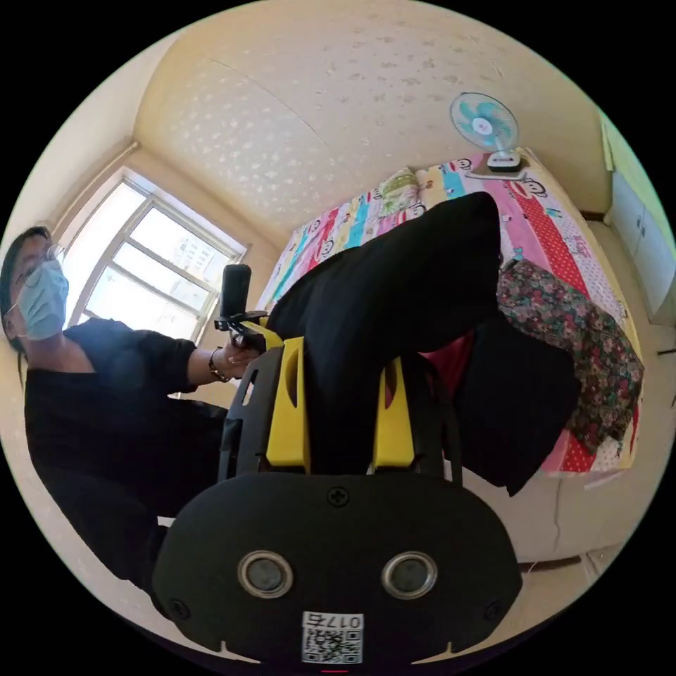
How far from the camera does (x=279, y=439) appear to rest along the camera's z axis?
0.065 m

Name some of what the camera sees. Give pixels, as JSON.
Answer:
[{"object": "floral garment", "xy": [571, 332]}, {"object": "window", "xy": [155, 267]}, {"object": "small fan", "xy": [486, 127]}, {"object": "pants", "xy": [401, 280]}]

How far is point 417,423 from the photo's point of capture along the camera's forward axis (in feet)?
0.228

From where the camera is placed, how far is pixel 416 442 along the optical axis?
0.063 m

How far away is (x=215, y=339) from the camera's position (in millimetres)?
1683

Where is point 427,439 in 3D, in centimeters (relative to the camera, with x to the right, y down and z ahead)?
(3.3, 3.5, 6.4)

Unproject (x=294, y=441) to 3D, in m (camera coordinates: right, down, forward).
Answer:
(-0.016, 0.035, 0.065)

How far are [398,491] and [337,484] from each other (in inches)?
0.68

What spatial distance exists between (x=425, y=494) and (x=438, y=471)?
0.047 ft

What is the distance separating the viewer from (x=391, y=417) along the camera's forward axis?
7.2cm

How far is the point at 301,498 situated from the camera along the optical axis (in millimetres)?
43

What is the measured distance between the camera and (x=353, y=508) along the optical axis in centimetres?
4.1

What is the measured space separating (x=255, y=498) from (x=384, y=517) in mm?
35

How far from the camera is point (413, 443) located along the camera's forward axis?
63 millimetres
